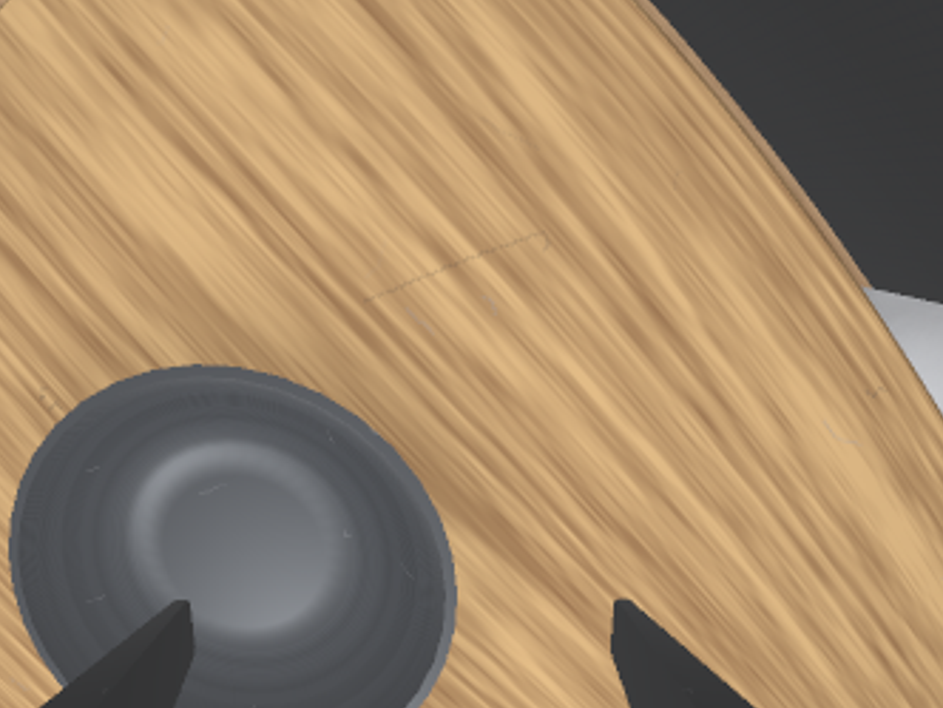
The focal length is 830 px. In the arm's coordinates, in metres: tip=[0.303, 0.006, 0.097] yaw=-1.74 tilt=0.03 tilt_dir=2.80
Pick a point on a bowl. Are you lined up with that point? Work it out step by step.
Bowl: pixel (254, 558)
Spot straight below the gripper: (407, 495)
Gap right in the picture: about -0.045 m
Gap up in the picture: about -0.027 m
Picture right, in the arm's axes = (cos(yaw), sin(yaw)) = (cos(-1.74), sin(-1.74)) = (-0.168, -0.986)
Picture up, in the arm's axes = (-sin(yaw), cos(yaw)) = (0.986, -0.168)
Move = gap right * picture right + gap up * picture up = -0.045 * (-0.168, -0.986) + (-0.027) * (0.986, -0.168) = (-0.019, 0.049) m
Target = tip + move = (0.303, 0.006) + (-0.019, 0.049) = (0.284, 0.055) m
Distance to move = sqrt((-0.019)^2 + 0.049^2) = 0.053 m
Lined up (within 0.02 m)? 0.053 >= 0.02, so no
